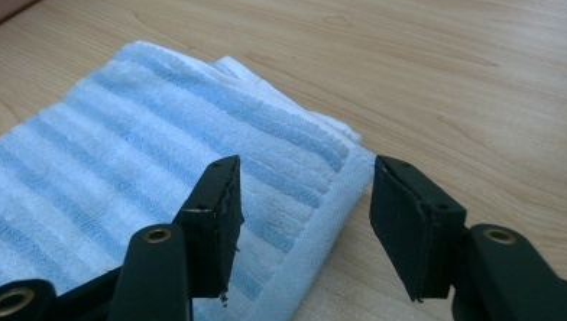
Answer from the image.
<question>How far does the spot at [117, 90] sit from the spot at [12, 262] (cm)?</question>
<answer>8.3 centimetres</answer>
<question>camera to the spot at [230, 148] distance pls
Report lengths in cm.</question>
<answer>13.2 centimetres</answer>
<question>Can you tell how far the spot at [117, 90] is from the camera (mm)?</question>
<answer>150 millimetres</answer>
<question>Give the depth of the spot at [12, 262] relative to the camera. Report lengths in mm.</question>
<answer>107 millimetres</answer>
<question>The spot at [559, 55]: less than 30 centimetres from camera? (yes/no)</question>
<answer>yes</answer>
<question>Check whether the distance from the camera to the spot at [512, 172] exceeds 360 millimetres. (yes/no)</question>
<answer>no</answer>
